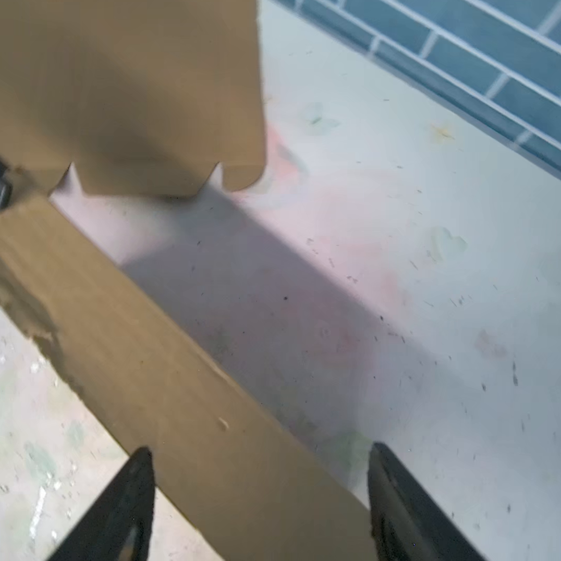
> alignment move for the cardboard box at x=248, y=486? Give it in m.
left 0.001 metres, down 0.044 metres
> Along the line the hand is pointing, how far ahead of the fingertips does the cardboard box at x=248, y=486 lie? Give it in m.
0.023 metres
